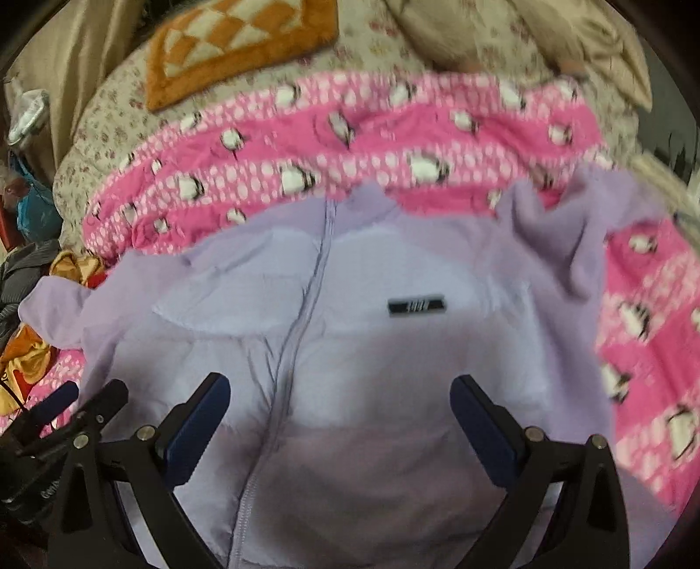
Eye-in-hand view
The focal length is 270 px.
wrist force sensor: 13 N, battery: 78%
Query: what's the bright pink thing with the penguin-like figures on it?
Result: It looks like a patterned blanket or sheet.
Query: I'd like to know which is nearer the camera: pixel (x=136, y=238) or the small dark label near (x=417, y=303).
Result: small dark label near (x=417, y=303)
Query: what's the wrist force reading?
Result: 13 N
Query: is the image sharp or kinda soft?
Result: It's a bit soft and grainy, with fine details smeared.
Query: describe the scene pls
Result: A pale purple zip-up jacket is spread out on pink patterned fabric, with its front facing up. Behind it are a floral cloth and an orange and cream checked piece, and more fabric is piled at the left. Black gripper fingers with dark blue pads reach in from the bottom.
